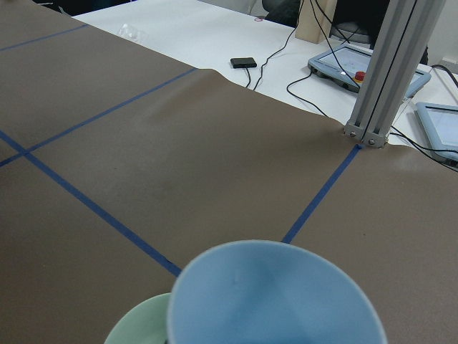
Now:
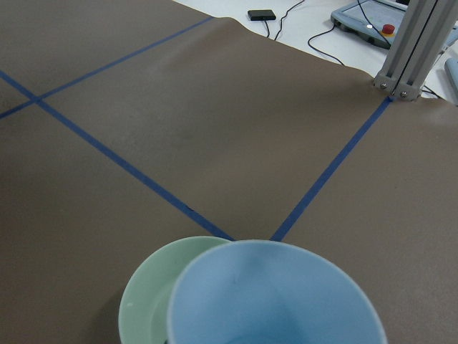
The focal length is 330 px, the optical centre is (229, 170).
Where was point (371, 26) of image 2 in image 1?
[344, 73]
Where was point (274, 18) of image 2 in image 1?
[255, 65]
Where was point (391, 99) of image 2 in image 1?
[360, 147]
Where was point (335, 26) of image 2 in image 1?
[312, 73]
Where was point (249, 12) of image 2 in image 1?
[231, 60]
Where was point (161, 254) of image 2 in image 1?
[137, 310]
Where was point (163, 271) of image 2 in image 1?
[140, 327]
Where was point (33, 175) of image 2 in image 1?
[18, 230]
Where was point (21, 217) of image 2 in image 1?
[5, 273]
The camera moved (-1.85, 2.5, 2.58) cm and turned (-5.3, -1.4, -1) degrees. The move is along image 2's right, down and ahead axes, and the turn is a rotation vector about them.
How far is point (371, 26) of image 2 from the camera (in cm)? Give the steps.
Match in image 1: (344, 73)
Lens distortion: small
Without the rotation = (344, 73) rotated by (5.3, 1.4, 1) degrees = (359, 40)
Disparity in y = 40 − 26 = 14 px
Pixels from centre = 40 − 170 = -130 px
Depth = (focal length × move down − pixels from centre × move ahead) ÷ disparity = (330 × 2.5 − (-130) × 2.58) ÷ 14 = (825 − (-335.4)) ÷ 14 = 1160.4 ÷ 14 = 82.9 cm
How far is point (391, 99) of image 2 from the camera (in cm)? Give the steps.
Match in image 1: (360, 147)
Lens distortion: small
Without the rotation = (360, 147) rotated by (5.3, 1.4, 1) degrees = (372, 118)
Disparity in x = 372 − 391 = -19 px
Pixels from centre = 372 − 229 = 143 px
Depth = (focal length × move right − pixels from centre × move ahead) ÷ disparity = (330 × (-1.85) − 143 × 2.58) ÷ (-19) = (-610.5 − 368.94) ÷ (-19) = -979.44 ÷ (-19) = 51.5 cm
